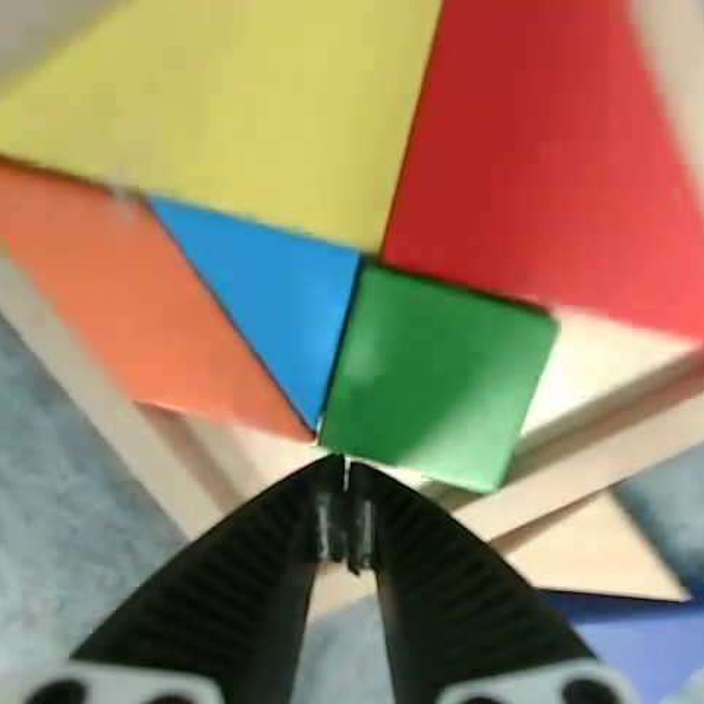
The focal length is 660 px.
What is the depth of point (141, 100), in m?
0.10
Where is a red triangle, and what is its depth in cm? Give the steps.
Position in the image: (558, 163)
Edges: (565, 304), (640, 27)
Size in the image = √((640 − 565)² + (304 − 27)²) = 287 px
Real size ≈ 4.2 cm
Distance from the camera = focal length × real size ÷ size in the image = 660 × 4.2 ÷ 287 = 9.7 cm
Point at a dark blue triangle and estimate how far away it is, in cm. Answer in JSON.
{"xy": [653, 632], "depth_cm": 14.2}
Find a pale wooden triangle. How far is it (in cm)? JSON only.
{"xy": [587, 550], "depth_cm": 13.1}
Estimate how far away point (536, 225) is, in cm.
10.5
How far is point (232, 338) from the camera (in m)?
0.11
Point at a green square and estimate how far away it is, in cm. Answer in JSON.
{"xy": [440, 374], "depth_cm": 11.4}
